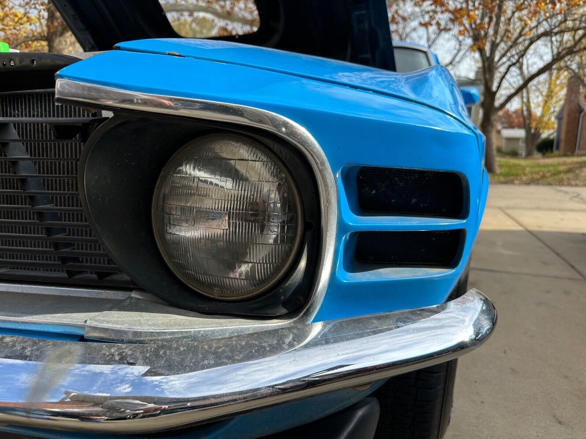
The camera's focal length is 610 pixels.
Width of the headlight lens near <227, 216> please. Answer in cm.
approx. 17.9 centimetres
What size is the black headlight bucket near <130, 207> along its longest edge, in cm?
approx. 29.1 centimetres
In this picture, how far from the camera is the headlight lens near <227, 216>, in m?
approx. 0.653 metres
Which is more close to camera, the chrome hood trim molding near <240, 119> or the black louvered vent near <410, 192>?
the chrome hood trim molding
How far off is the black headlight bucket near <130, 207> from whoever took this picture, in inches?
approx. 27.3 inches
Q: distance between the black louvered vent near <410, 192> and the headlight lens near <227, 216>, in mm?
approx. 204 millimetres
